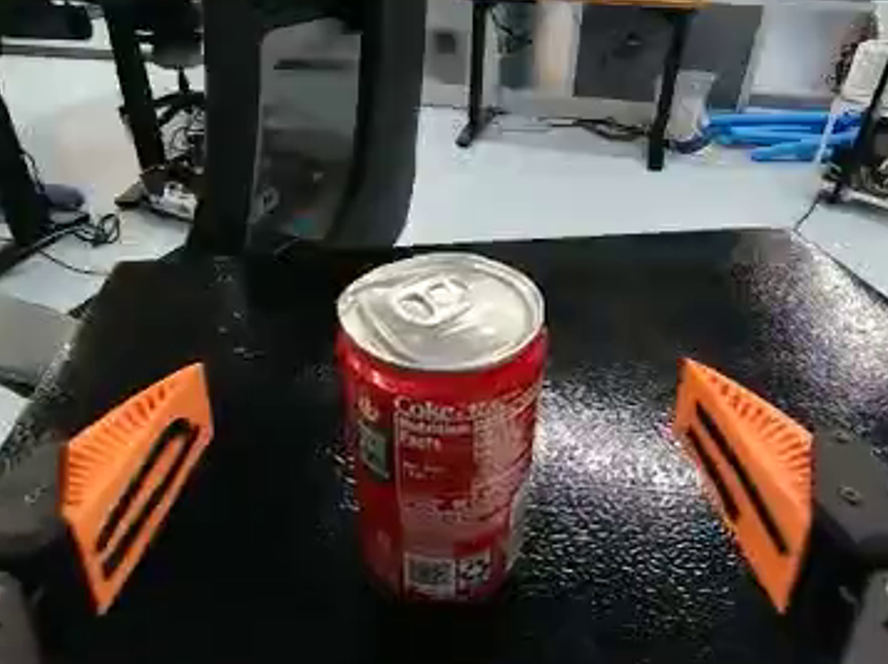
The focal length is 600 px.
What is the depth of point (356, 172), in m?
0.536
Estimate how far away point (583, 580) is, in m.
0.205
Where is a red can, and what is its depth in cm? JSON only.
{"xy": [444, 329], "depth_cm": 15.4}
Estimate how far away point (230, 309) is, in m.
0.338
